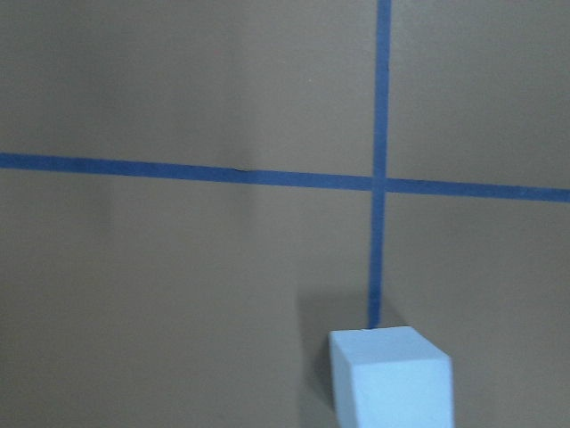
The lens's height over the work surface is 0.286 metres.
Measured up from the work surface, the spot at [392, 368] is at 0.060 metres.
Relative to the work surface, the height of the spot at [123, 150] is 0.000 metres.
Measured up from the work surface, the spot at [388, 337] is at 0.020 metres.
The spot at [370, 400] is 0.062 metres above the work surface.
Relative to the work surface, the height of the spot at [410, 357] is 0.056 metres.
